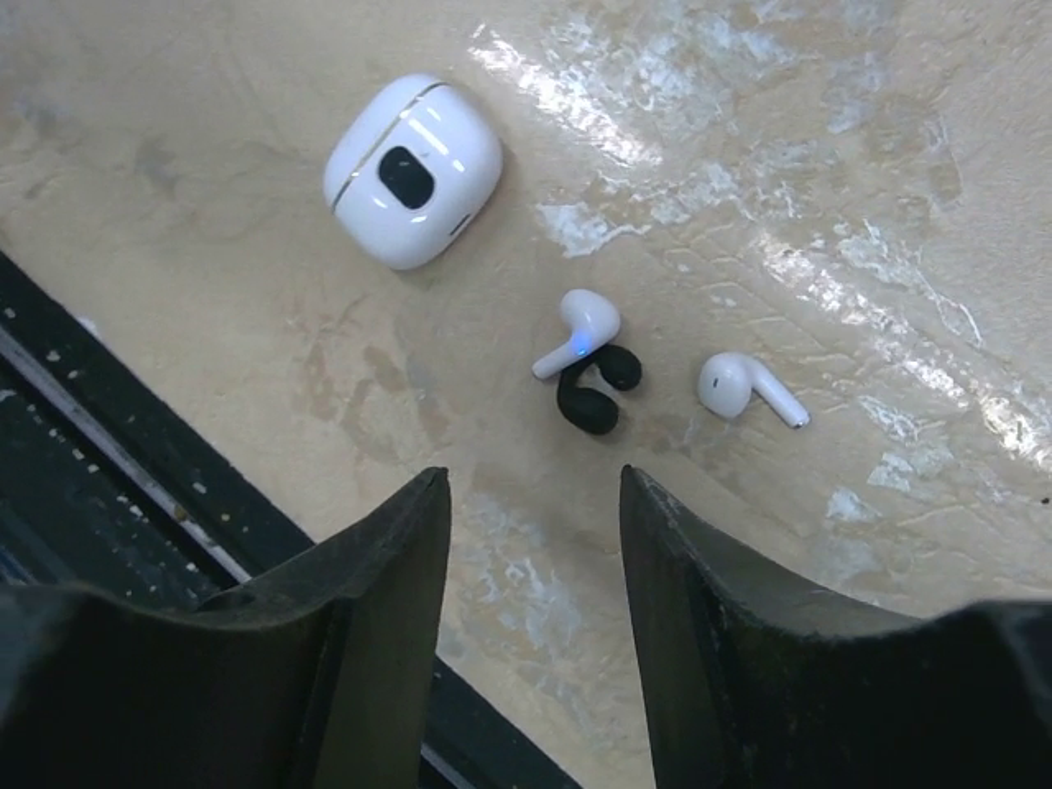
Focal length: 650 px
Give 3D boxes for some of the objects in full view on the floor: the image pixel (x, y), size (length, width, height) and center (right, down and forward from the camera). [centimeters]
white earbud case: [419, 161], [5.0, 4.2, 2.4], [-3.1, -6.5, 19.6] cm

